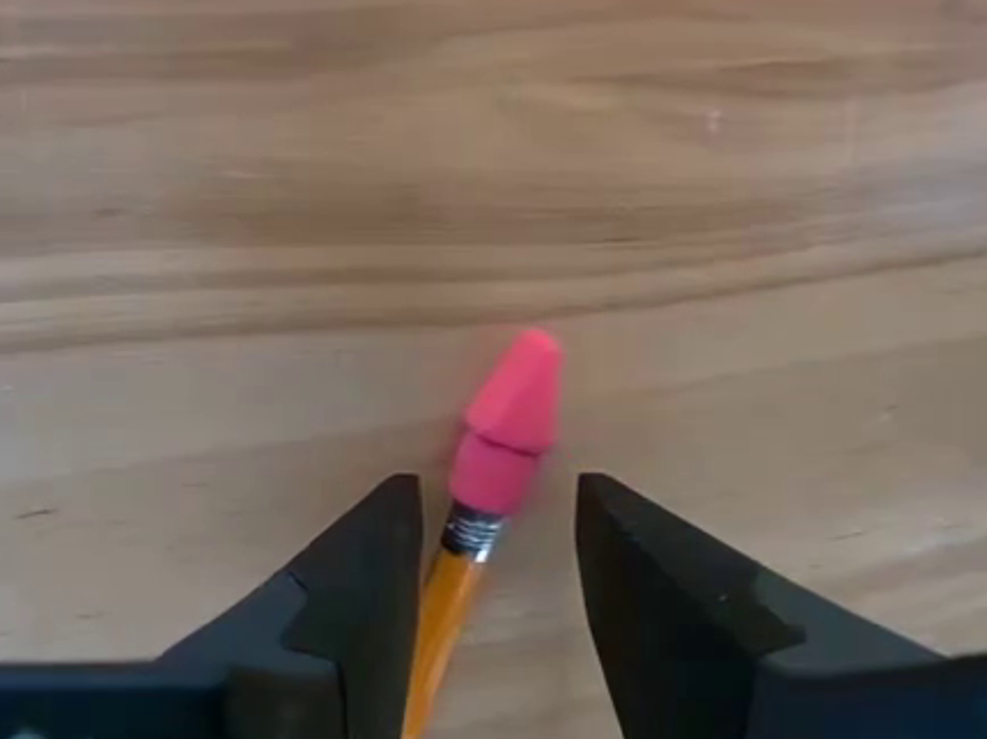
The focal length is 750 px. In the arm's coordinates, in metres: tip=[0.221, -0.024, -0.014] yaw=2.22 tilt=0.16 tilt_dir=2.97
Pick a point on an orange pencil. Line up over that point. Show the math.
Orange pencil: pixel (515, 407)
Spot straight below the gripper: (507, 504)
Error right in the picture ≈ 0.002 m
Error up in the picture ≈ 0.014 m
Picture right, in the arm's axes = (cos(yaw), sin(yaw)) = (cos(2.22), sin(2.22)) = (-0.605, 0.797)
Picture up, in the arm's axes = (-sin(yaw), cos(yaw)) = (-0.797, -0.605)
Move = error right × picture right + error up × picture up = 0.002 × (-0.605, 0.797) + 0.014 × (-0.797, -0.605) = (-0.012, -0.007) m
Goal = tip + move = (0.221, -0.024) + (-0.012, -0.007) = (0.209, -0.031) m
Distance to move = √((-0.012)² + (-0.007)²) = 0.014 m
Lined up to begin with (within 0.02 m)? 0.014 < 0.02, so yes
